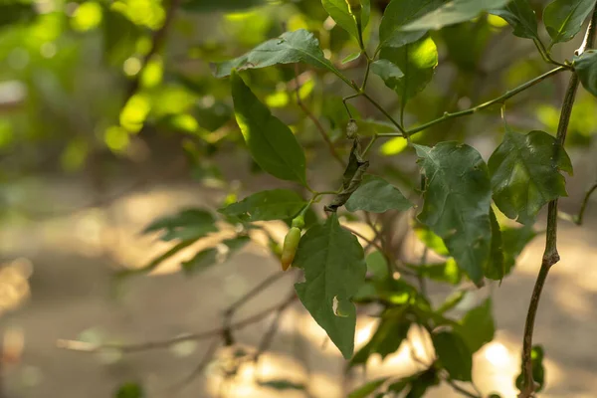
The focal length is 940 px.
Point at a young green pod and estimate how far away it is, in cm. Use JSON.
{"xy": [290, 247], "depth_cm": 39.3}
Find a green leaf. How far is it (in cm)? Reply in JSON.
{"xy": [331, 279], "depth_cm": 38.5}
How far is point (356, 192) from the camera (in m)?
0.388
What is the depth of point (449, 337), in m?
0.497
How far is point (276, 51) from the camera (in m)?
0.396
